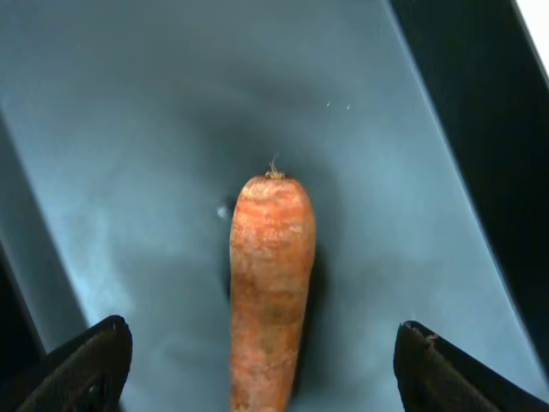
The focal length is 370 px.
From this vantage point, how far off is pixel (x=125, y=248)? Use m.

Around 0.134 m.

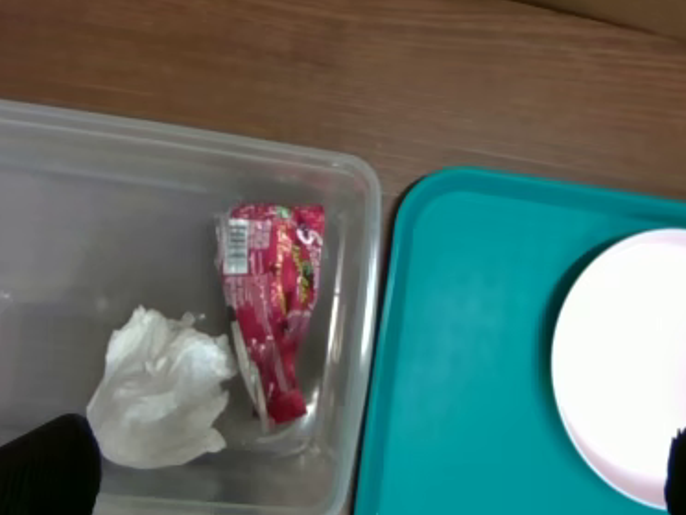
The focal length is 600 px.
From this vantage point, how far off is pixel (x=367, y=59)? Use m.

Around 0.425 m.

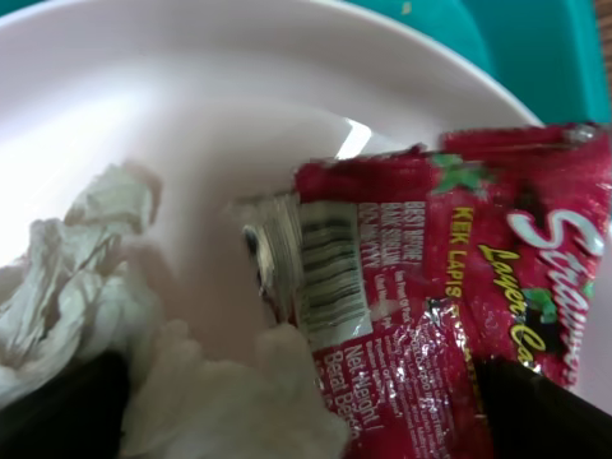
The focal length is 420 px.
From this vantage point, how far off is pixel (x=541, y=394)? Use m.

Around 0.075 m.

